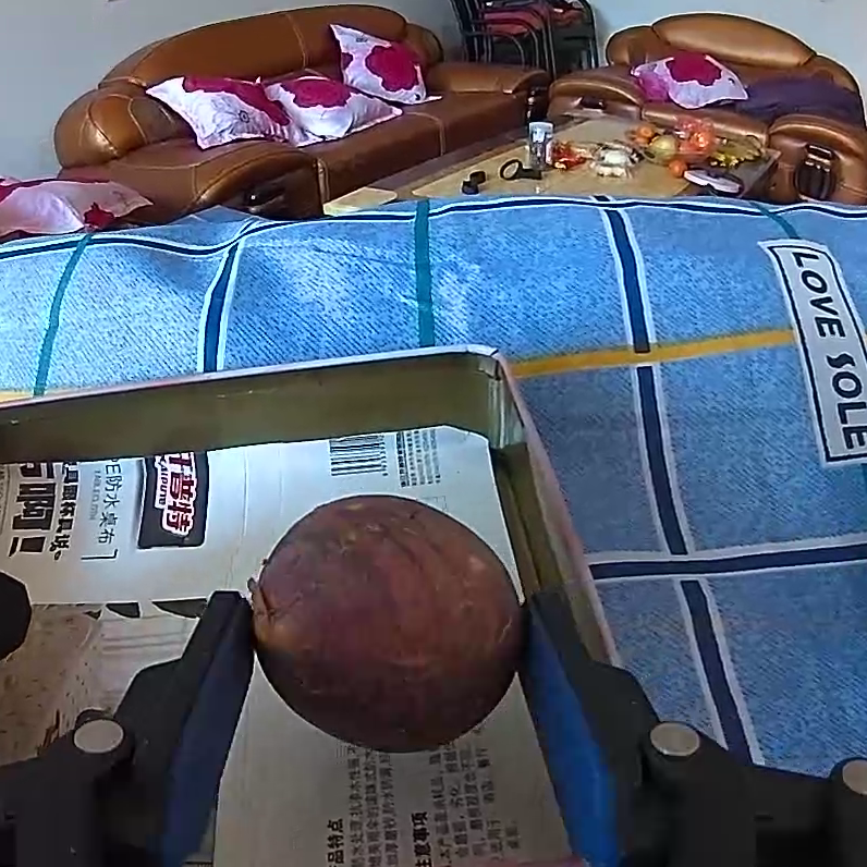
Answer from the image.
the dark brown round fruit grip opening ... 0.05 m
